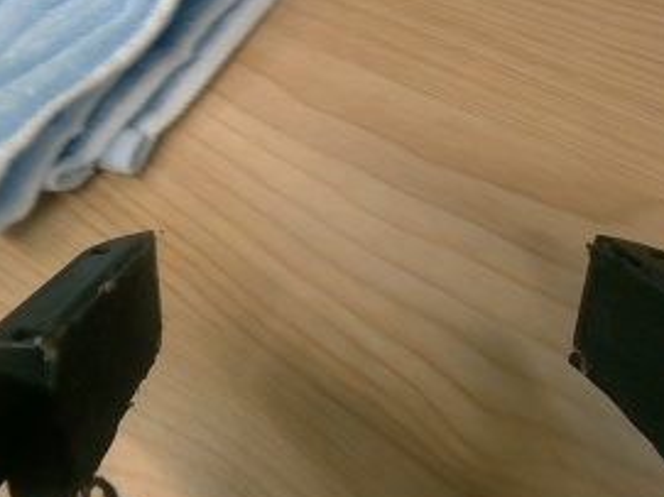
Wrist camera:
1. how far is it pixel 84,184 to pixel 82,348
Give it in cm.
The 3D distance between pixel 84,184 and pixel 82,348 comes to 9.8 cm.
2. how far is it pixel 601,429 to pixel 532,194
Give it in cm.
The 3D distance between pixel 601,429 and pixel 532,194 comes to 5.6 cm.
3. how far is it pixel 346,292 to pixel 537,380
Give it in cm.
The 3D distance between pixel 346,292 and pixel 537,380 comes to 4.7 cm.
